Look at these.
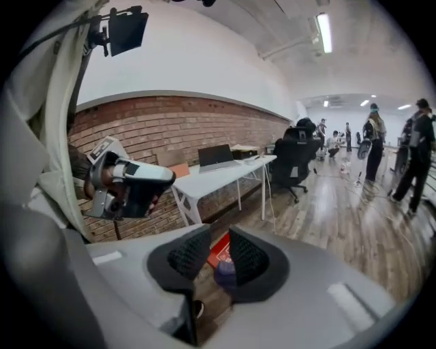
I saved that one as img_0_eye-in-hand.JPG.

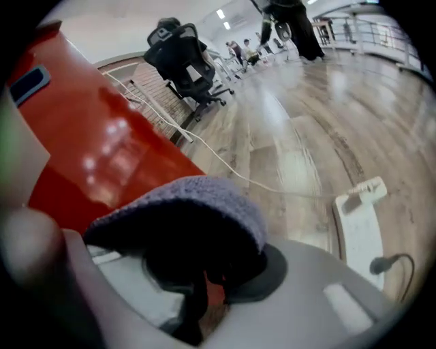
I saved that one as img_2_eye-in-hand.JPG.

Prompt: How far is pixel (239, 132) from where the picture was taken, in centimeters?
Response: Maybe 53.0 centimeters.

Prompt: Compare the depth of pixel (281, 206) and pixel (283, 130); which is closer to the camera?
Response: Pixel (281, 206), it seems.

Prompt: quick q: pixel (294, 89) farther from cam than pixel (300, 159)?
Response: Yes

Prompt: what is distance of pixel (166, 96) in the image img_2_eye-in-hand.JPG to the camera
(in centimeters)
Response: Its depth is about 124.9 centimeters.

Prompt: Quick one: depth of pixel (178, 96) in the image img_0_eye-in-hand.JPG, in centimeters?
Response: 77.5 centimeters.

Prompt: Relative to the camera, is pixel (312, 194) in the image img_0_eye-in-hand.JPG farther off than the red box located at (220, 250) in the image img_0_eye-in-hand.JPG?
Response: Yes

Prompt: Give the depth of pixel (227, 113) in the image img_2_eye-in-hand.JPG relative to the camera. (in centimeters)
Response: It's about 82.0 centimeters away.

